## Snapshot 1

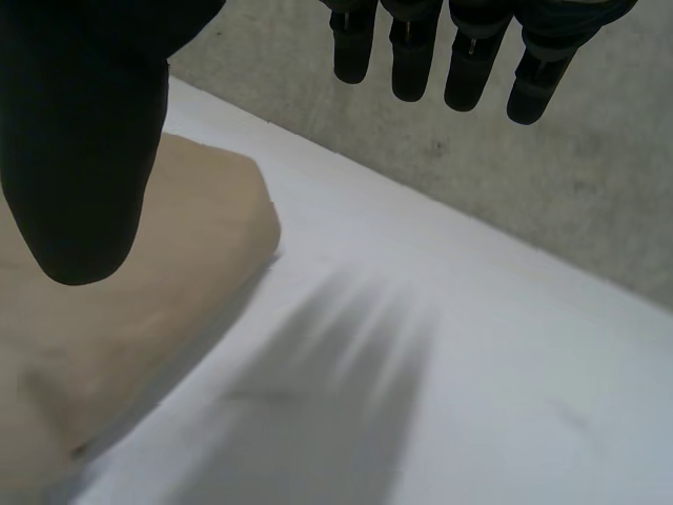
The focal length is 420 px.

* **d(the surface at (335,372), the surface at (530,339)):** 8.1 inches
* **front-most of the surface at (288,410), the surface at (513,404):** the surface at (288,410)
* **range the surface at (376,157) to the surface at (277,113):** 7.5 inches
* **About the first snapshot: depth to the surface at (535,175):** 23.3 inches
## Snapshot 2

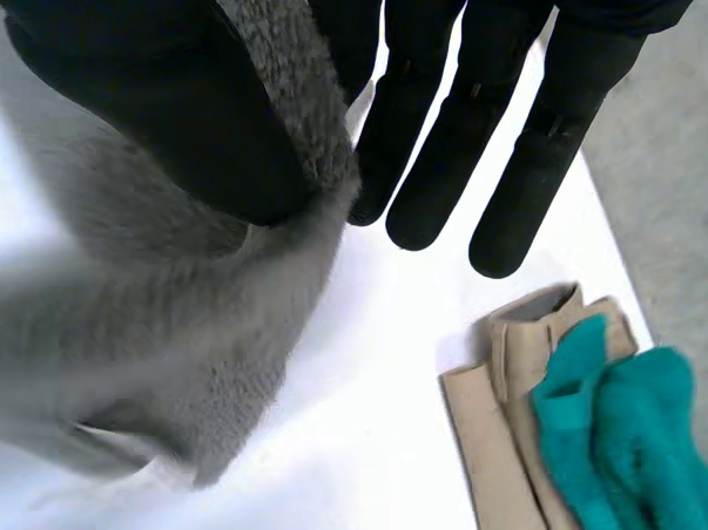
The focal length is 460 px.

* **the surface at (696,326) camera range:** 23.0 inches
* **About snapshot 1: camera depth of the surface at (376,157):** 26.4 inches
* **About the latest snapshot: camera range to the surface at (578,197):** 22.7 inches
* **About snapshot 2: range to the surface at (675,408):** 14.2 inches
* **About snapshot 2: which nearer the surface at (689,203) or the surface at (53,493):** the surface at (53,493)
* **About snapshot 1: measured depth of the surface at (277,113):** 27.9 inches
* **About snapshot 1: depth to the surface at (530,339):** 14.1 inches
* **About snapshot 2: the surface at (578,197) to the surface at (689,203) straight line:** 5.1 inches
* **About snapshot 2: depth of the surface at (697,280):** 22.5 inches
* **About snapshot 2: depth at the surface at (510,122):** 19.7 inches
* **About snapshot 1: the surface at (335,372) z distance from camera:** 9.6 inches
